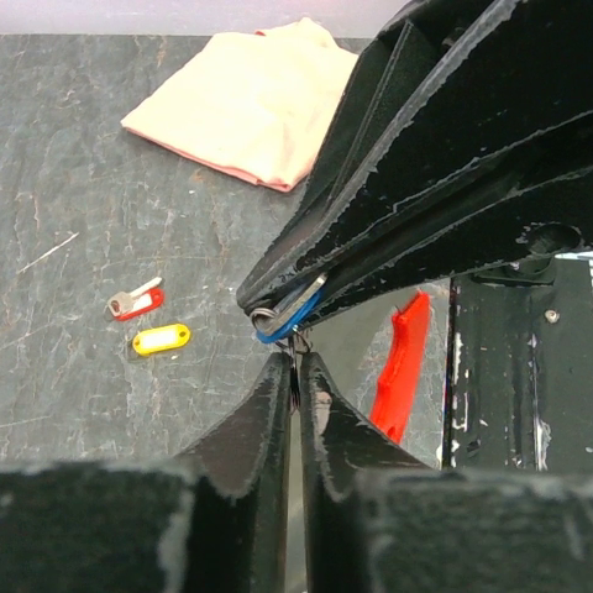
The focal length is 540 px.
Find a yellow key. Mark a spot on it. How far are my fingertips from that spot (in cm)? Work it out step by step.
Where the fingertips would meet: pixel (295, 365), depth ~ 14.9 cm
Yellow key: pixel (161, 339), depth ~ 45.6 cm
Forward = object depth - fingertip depth = 45.6 - 14.9 = 30.7 cm
Right of the fingertips ~ -11.9 cm
Down from the fingertips ~ 1.6 cm
Straight-line distance = sqrt(forward**2 + right**2 + down**2) = sqrt(30.7**2 + (-11.9)**2 + 1.6**2) = 33.0 cm
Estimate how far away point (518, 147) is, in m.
0.086
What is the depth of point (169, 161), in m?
0.583
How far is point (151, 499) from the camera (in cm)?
3.2
